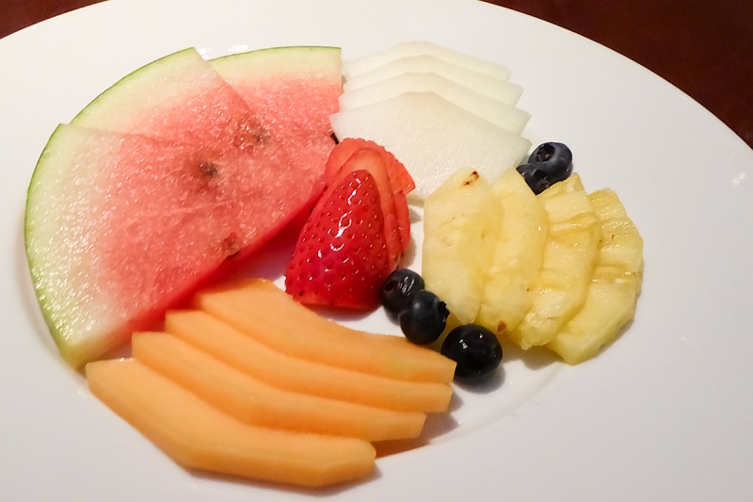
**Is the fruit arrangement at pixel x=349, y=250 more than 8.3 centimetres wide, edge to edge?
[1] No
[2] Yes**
[2]

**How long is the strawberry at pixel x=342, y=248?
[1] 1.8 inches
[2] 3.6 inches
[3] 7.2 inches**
[1]

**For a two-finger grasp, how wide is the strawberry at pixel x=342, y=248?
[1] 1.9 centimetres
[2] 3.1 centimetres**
[2]

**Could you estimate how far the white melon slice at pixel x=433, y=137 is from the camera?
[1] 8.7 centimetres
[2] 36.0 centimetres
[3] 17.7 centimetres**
[2]

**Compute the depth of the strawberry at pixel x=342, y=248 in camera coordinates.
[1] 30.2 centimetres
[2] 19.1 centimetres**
[1]

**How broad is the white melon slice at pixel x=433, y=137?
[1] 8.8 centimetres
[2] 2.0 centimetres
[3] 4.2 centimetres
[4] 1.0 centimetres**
[3]

